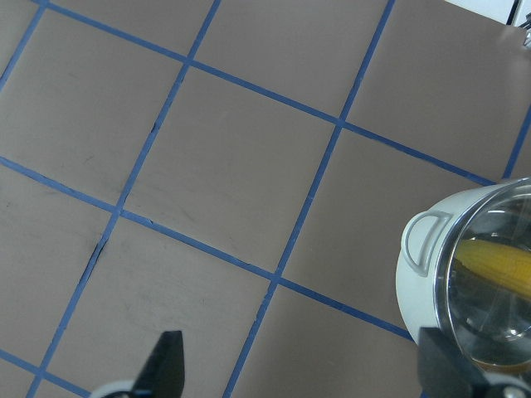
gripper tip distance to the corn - 37.9 centimeters
